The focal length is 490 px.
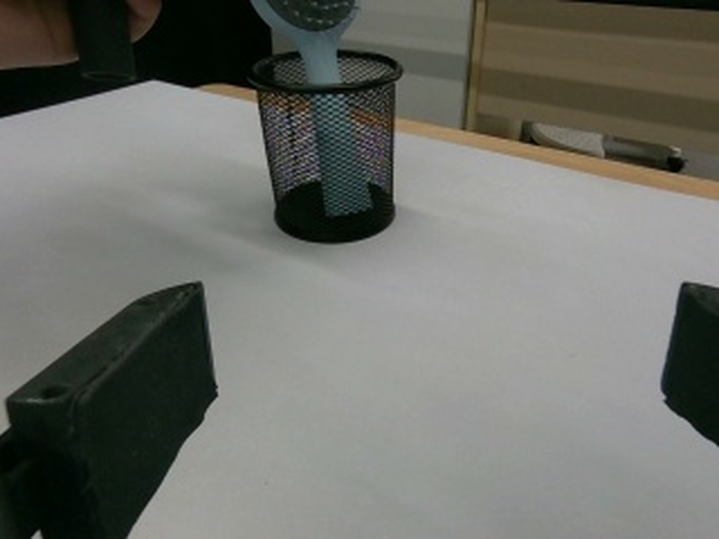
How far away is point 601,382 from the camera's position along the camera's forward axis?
8.16 inches

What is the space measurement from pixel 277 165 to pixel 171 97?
36.4 cm

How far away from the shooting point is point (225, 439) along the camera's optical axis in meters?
0.192

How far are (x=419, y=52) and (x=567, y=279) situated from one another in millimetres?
1380

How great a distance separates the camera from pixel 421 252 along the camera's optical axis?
0.982 ft

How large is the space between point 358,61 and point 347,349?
0.189 meters

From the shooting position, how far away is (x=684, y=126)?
120.9 cm

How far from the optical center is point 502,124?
174.1 centimetres

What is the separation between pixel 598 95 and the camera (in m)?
1.284

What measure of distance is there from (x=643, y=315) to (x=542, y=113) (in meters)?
1.311

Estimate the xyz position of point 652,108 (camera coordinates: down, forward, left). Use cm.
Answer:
(-42.3, 122.7, -77.1)

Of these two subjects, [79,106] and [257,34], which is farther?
[257,34]

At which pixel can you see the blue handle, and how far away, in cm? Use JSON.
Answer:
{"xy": [338, 147], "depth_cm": 27.7}

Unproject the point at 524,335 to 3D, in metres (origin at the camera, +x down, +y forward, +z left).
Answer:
(0.032, 0.234, -0.081)

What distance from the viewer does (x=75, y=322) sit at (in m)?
0.254

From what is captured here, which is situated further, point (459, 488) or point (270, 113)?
point (270, 113)

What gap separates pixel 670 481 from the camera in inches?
6.62

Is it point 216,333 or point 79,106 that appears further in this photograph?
point 79,106
